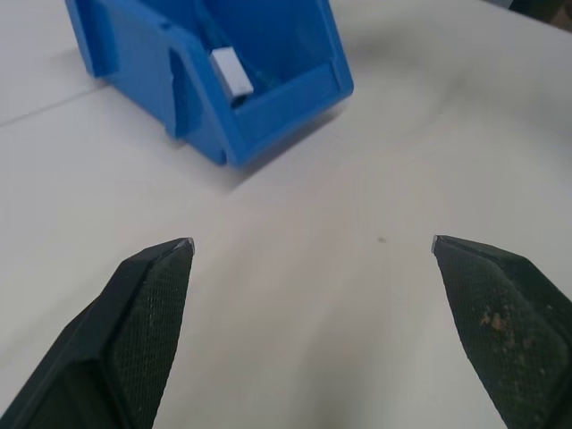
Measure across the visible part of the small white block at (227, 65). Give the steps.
Physical size ≈ 3.8 cm
Endpoints: (220, 48), (241, 96)
Size in the image = sqrt((241 - 220)^2 + (96 - 48)^2) = 52 px
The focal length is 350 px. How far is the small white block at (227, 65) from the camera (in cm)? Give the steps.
Distance = focal length * physical size / size in the image = 350 * 3.8 / 52 = 25.6 cm
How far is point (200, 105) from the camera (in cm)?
19.8
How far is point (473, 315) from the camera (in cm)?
8.2
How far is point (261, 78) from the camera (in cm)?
28.1
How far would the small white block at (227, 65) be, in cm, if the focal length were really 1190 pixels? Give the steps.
Distance = focal length * physical size / size in the image = 1190 * 3.8 / 52 = 87.0 cm
